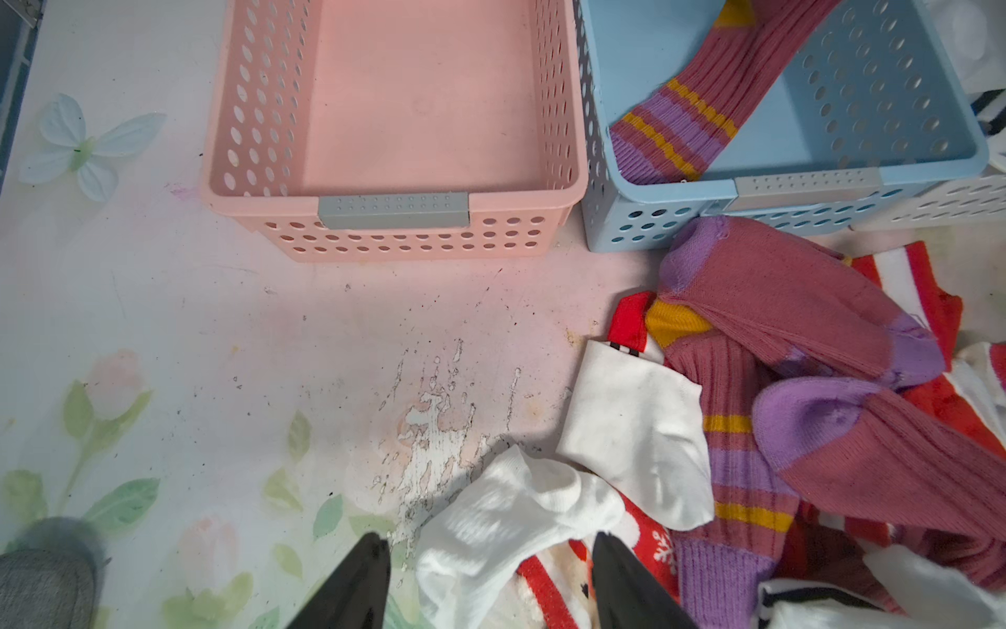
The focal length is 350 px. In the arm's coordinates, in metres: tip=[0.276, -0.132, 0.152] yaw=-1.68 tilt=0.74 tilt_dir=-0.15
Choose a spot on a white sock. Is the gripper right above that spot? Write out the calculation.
White sock: at (532, 503)
Where the gripper would land: (485, 481)
Offset right in the image ≈ 0.027 m
Offset up in the image ≈ -0.009 m
Image right, in the arm's axes = (cos(yaw), sin(yaw)) = (cos(-1.68), sin(-1.68)) = (-0.109, -0.994)
Image up, in the arm's axes = (-sin(yaw), cos(yaw)) = (0.994, -0.109)
Move = offset right × image right + offset up × image up = 0.027 × (-0.109, -0.994) + (-0.009) × (0.994, -0.109) = (-0.012, -0.026) m
Target = tip + move = (0.276, -0.132) + (-0.012, -0.026) = (0.264, -0.158) m
Length of the move = √((-0.012)² + (-0.026)²) = 0.029 m
Lined up (within 0.02 m)? 0.029 ≥ 0.02, so no
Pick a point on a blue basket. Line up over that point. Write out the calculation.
Blue basket: at (861, 129)
Where the gripper would land: (485, 481)
Offset right in the image ≈ 0.264 m
Offset up in the image ≈ 0.221 m
Image right, in the arm's axes = (cos(yaw), sin(yaw)) = (cos(-1.68), sin(-1.68)) = (-0.109, -0.994)
Image up, in the arm's axes = (-sin(yaw), cos(yaw)) = (0.994, -0.109)
Move = offset right × image right + offset up × image up = 0.264 × (-0.109, -0.994) + 0.221 × (0.994, -0.109) = (0.191, -0.287) m
Target = tip + move = (0.276, -0.132) + (0.191, -0.287) = (0.467, -0.419) m
Length of the move = √(0.191² + (-0.287)²) = 0.345 m
Lined up before moving (within 0.02 m)? 0.345 ≥ 0.02, so no
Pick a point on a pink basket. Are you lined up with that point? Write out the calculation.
Pink basket: at (403, 101)
Where the gripper would land: (485, 481)
Offset right in the image ≈ -0.070 m
Offset up in the image ≈ 0.284 m
Image right, in the arm's axes = (cos(yaw), sin(yaw)) = (cos(-1.68), sin(-1.68)) = (-0.109, -0.994)
Image up, in the arm's axes = (-sin(yaw), cos(yaw)) = (0.994, -0.109)
Move = offset right × image right + offset up × image up = -0.070 × (-0.109, -0.994) + 0.284 × (0.994, -0.109) = (0.290, 0.039) m
Target = tip + move = (0.276, -0.132) + (0.290, 0.039) = (0.566, -0.093) m
Length of the move = √(0.290² + 0.039²) = 0.293 m
Lined up (within 0.02 m)? 0.293 ≥ 0.02, so no
